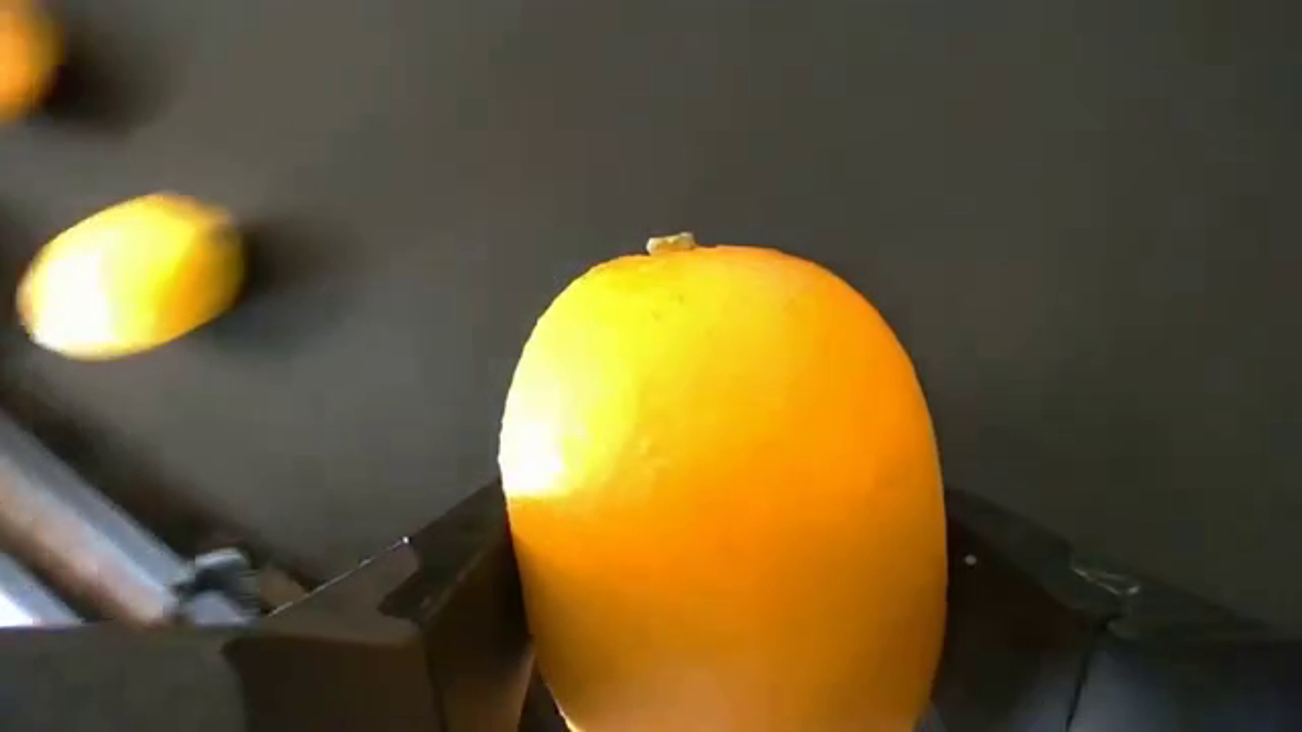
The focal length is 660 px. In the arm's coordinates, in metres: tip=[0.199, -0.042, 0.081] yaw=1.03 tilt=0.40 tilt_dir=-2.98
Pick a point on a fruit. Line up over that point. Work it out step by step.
Fruit: at (723, 489)
Spot straight below the gripper: (717, 488)
Offset right in the image ~ 0.009 m
Offset up in the image ~ 0.009 m
Image right, in the arm's axes = (cos(yaw), sin(yaw)) = (cos(1.03), sin(1.03)) = (0.515, 0.857)
Image up, in the arm's axes = (-sin(yaw), cos(yaw)) = (-0.857, 0.515)
Move = offset right * image right + offset up * image up = 0.009 * (0.515, 0.857) + 0.009 * (-0.857, 0.515) = (-0.003, 0.012) m
Target = tip + move = (0.199, -0.042) + (-0.003, 0.012) = (0.196, -0.030) m
Length of the move = sqrt((-0.003)**2 + 0.012**2) = 0.012 m
Lined up before moving (within 0.02 m)? 0.012 < 0.02, so yes
